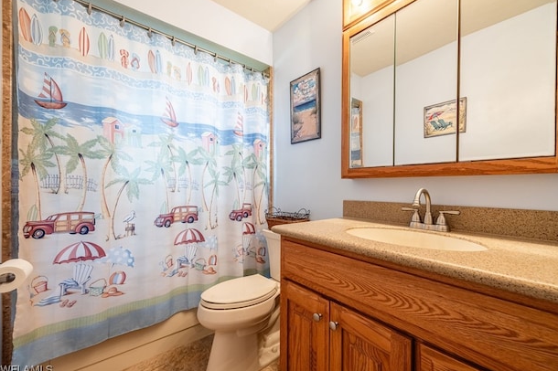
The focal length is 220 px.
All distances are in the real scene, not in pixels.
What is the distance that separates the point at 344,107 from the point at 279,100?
698mm

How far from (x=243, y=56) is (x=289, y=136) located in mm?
714

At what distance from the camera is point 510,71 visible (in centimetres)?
82

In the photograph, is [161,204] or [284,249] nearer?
[284,249]

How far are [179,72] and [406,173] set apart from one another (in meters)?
1.49

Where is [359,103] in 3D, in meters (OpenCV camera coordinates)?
(0.47, -0.48, 1.30)

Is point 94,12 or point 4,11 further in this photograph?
point 94,12

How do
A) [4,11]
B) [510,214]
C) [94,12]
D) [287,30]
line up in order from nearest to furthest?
[510,214], [4,11], [94,12], [287,30]

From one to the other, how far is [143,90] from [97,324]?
132cm

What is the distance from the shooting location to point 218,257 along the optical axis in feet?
5.32

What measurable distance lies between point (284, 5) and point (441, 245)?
1.82 meters

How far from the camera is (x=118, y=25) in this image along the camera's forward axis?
1289mm

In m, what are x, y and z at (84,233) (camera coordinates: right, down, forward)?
(-1.00, 0.25, 1.17)

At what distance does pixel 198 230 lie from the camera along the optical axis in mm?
1537

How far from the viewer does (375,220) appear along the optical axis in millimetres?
1212

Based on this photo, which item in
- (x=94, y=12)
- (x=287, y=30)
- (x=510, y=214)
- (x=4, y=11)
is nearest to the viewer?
(x=510, y=214)

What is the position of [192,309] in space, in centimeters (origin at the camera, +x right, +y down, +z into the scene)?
(-60, 86, 157)

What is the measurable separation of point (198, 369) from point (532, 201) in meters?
1.82

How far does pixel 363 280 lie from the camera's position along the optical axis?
71cm

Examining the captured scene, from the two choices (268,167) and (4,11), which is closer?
(4,11)

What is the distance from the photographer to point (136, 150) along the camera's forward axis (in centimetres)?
132

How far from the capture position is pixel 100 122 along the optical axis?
122cm

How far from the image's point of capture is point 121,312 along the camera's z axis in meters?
1.27
